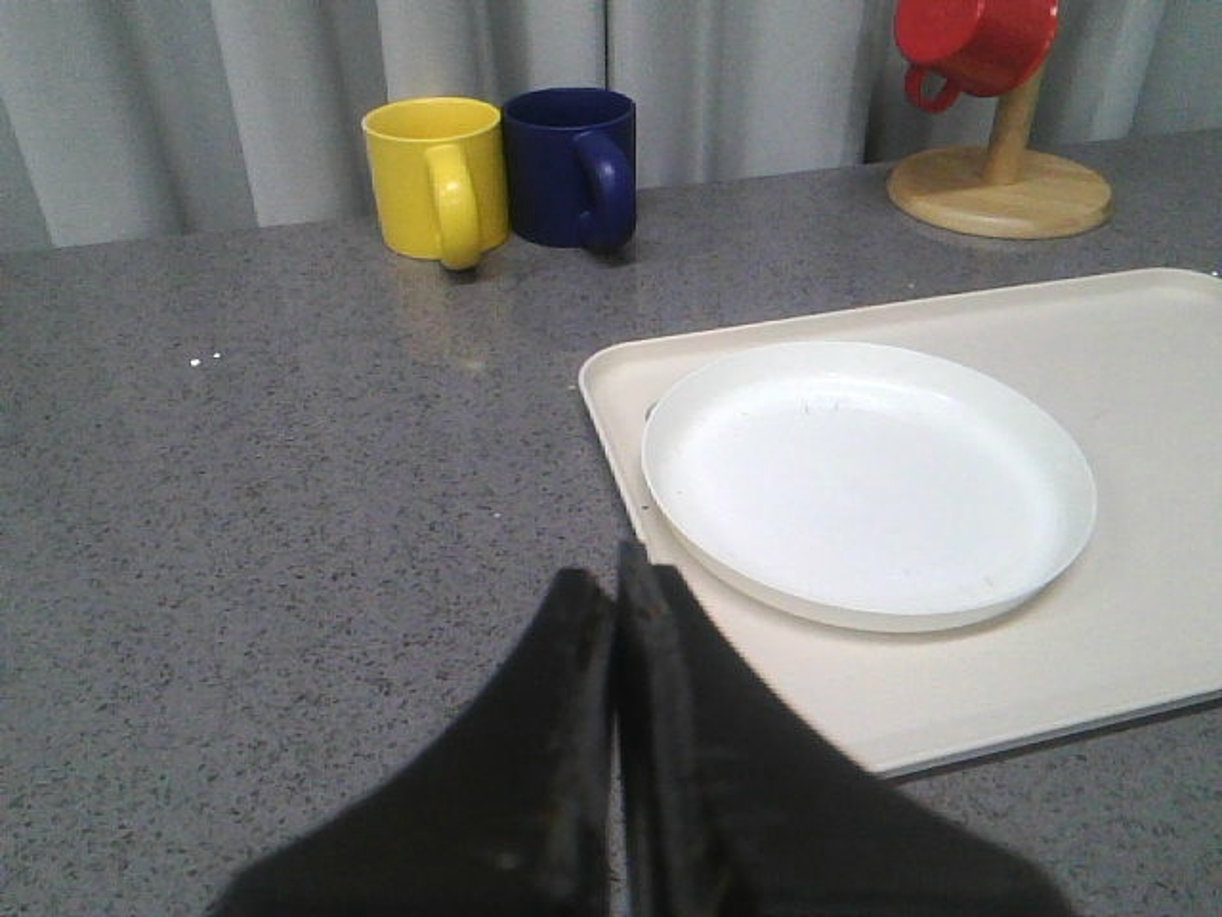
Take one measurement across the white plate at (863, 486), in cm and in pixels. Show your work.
Actual size ≈ 18.2 cm
Edges: (641, 448), (1093, 524)
Apparent size = sqrt((1093 - 641)^2 + (524 - 448)^2) = 458 px
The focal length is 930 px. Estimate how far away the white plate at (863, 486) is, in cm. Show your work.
Distance = focal length * actual size / apparent size = 930 * 18.2 / 458 = 37.0 cm
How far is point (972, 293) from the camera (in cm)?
52.5
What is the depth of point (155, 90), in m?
0.64
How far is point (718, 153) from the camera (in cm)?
72.4
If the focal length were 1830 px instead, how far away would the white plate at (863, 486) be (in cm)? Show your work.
Distance = focal length * actual size / apparent size = 1830 * 18.2 / 458 = 72.7 cm
